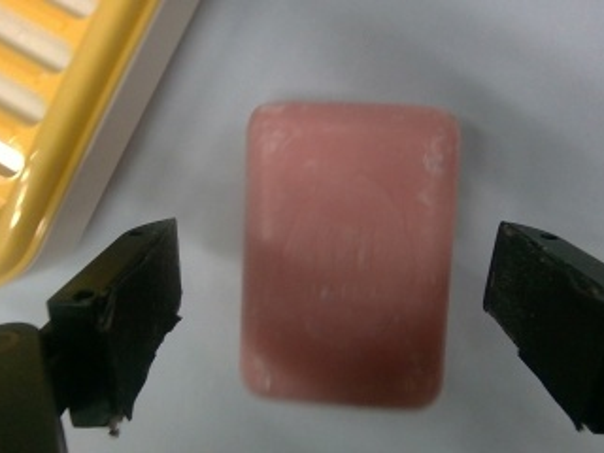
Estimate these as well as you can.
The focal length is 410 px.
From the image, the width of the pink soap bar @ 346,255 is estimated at 5.1 centimetres.
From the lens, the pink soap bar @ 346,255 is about 10.1 centimetres away.
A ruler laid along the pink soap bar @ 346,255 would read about 7.5 centimetres.
